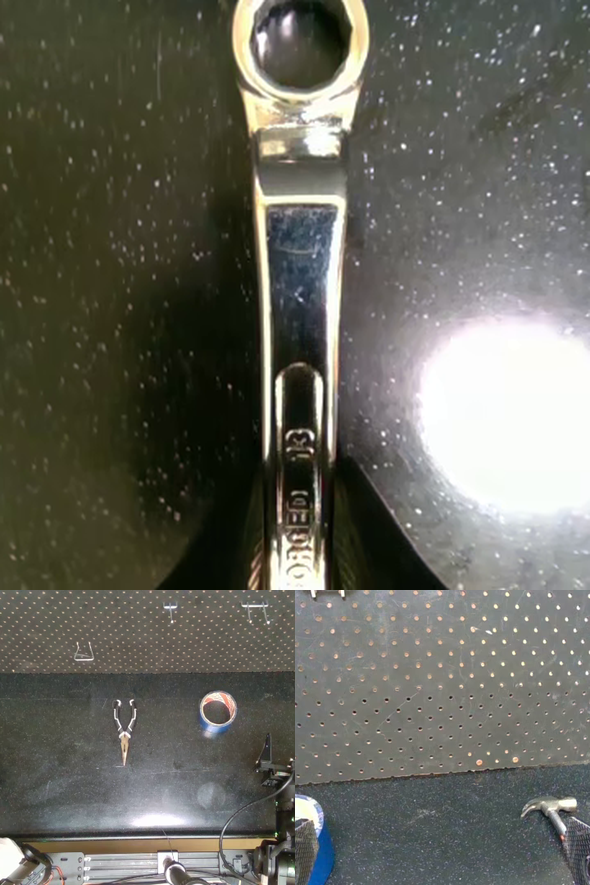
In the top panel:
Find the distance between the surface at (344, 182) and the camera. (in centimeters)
The depth is 8.3 centimeters.

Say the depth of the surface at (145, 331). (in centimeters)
About 9.9 centimeters.

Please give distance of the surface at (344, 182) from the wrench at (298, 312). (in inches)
0.8 inches or so.

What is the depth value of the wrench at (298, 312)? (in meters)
Roughly 0.084 meters.

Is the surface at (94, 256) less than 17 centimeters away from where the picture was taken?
Yep

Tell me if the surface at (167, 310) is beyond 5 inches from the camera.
Nope

